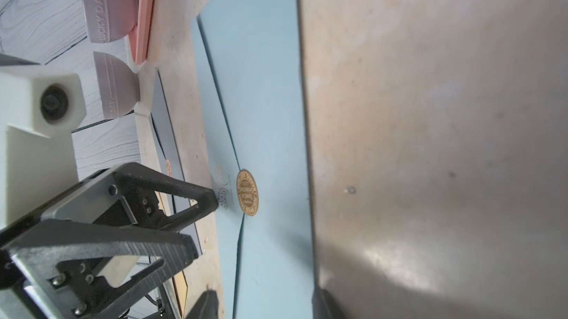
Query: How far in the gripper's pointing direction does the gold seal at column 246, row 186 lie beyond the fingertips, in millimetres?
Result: 50
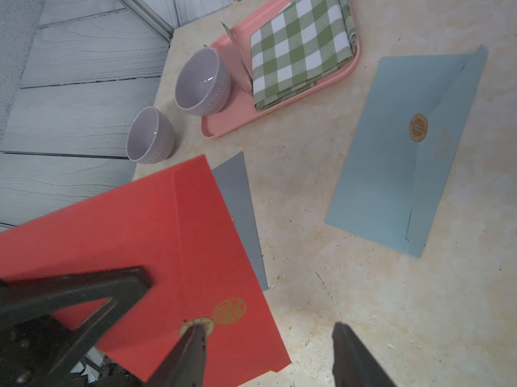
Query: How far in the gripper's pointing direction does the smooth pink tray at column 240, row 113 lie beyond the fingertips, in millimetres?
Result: 386
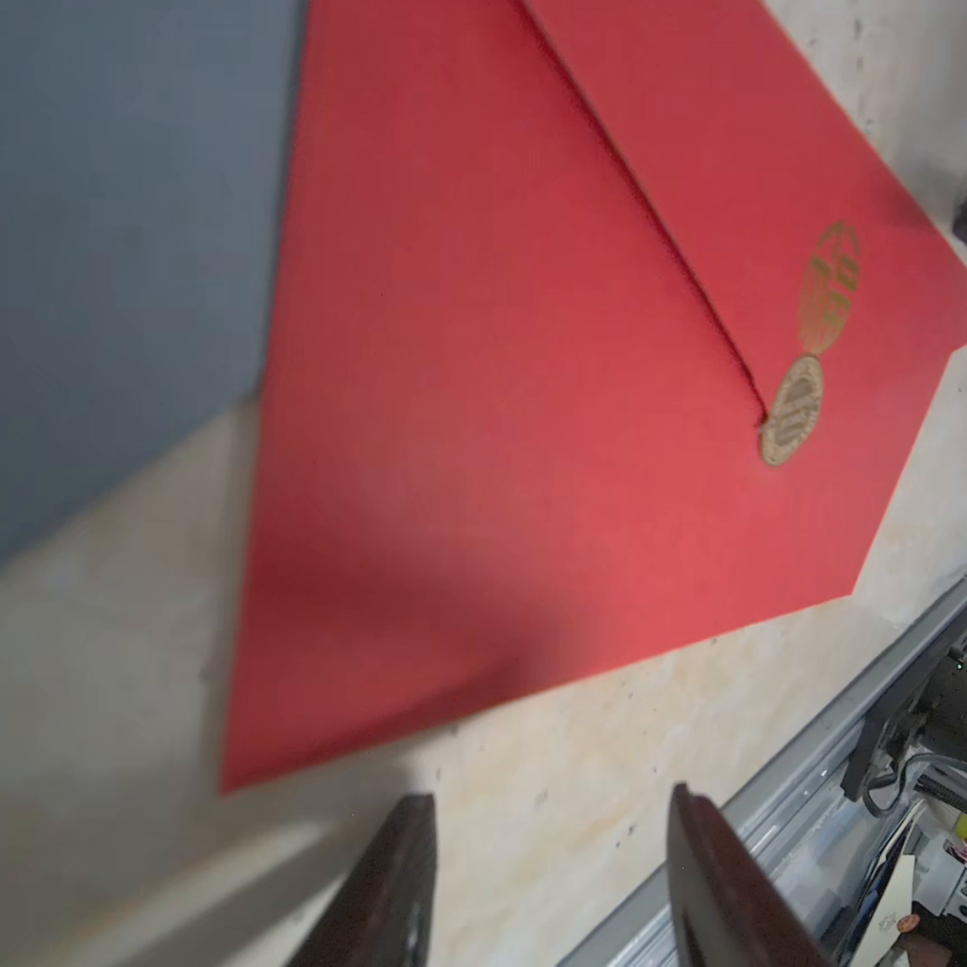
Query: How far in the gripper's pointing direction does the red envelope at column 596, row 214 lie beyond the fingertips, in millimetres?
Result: 21
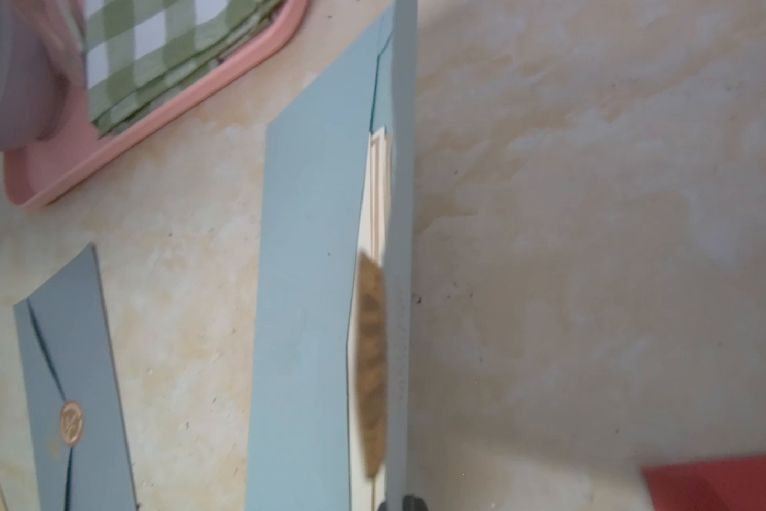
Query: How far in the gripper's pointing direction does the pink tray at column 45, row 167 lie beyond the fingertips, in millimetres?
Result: 220
